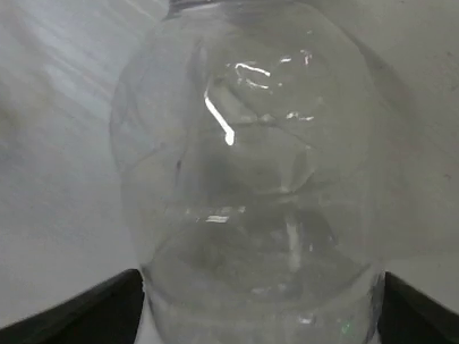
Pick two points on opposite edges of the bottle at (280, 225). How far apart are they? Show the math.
True size ≈ 8.3 cm
Endpoints: (131, 233), (374, 221)
Size in the image = √((374 - 131)² + (233 - 221)²) = 243 px
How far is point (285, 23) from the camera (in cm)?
11.7
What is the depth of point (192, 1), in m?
0.12
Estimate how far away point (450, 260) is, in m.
0.15
